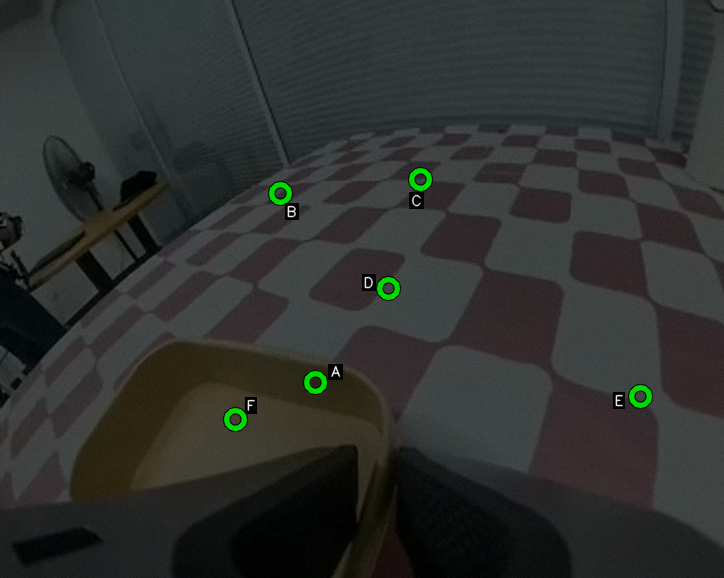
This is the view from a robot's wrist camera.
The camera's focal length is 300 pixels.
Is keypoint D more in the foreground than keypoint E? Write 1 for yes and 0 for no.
0
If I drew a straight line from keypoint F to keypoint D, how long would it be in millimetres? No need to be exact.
153 millimetres
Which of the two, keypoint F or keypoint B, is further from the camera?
keypoint B
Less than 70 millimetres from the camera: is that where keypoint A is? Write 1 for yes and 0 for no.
0
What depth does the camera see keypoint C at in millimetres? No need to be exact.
418 millimetres
